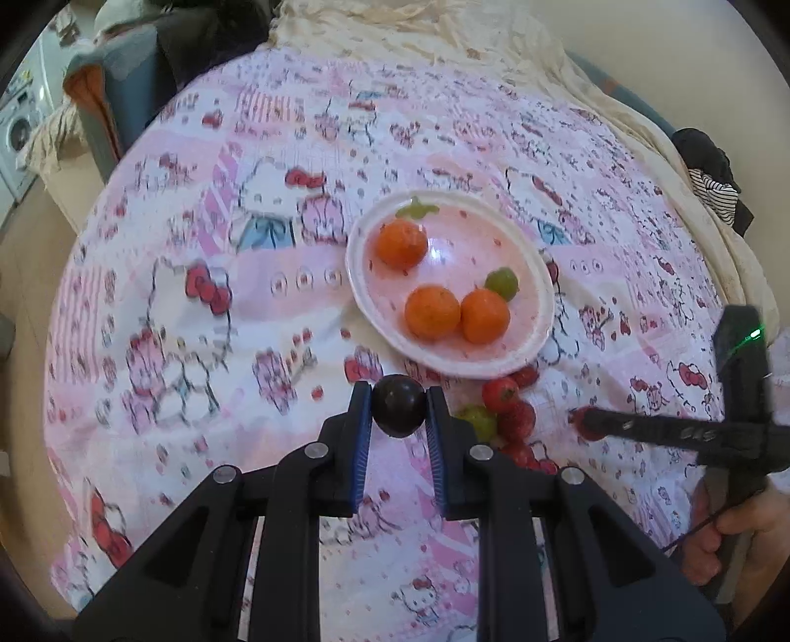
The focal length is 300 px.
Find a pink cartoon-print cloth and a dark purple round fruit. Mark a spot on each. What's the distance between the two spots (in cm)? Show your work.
Pink cartoon-print cloth: pixel (198, 297), depth ≈ 19.5 cm
Dark purple round fruit: pixel (398, 406), depth ≈ 11.0 cm
Offset across the image ≈ 15.9 cm
Depth offset = 19.5 − 11.0 = 8.5 cm
Straight-line distance = √(offset across the image² + depth offset²) = √(15.9² + 8.5²) = 18.0 cm
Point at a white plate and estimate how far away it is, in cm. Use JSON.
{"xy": [541, 297], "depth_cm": 27.3}
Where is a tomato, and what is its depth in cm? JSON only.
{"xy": [499, 394], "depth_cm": 19.7}
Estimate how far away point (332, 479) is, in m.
0.068
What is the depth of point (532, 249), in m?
0.293
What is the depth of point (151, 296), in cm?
17.9
